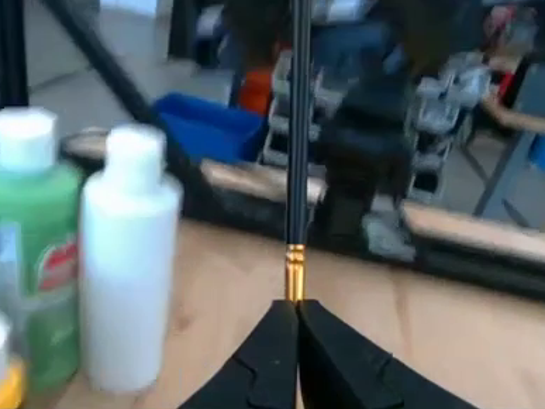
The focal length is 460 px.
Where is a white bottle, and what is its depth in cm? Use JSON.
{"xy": [131, 195], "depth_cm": 22.5}
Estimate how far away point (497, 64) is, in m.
1.847
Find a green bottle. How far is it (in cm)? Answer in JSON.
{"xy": [26, 188], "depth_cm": 21.6}
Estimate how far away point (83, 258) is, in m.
0.245
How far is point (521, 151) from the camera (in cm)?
212.6
